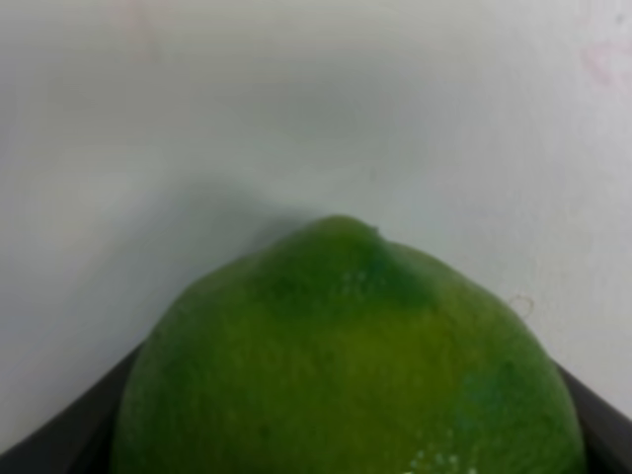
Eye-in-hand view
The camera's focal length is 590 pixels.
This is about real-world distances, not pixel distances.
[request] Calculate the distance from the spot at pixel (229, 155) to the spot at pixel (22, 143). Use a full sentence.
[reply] The Euclidean distance from the spot at pixel (229, 155) to the spot at pixel (22, 143) measures 42 millimetres.
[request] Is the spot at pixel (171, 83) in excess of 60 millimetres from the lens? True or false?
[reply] True
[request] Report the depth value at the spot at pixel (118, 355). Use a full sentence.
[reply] From where the picture was taken, the spot at pixel (118, 355) is about 131 millimetres away.
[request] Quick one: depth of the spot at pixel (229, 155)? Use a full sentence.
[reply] The distance from the camera to the spot at pixel (229, 155) is 118 millimetres.
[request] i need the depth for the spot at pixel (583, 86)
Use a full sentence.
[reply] The spot at pixel (583, 86) lies at roughly 111 millimetres from the camera.
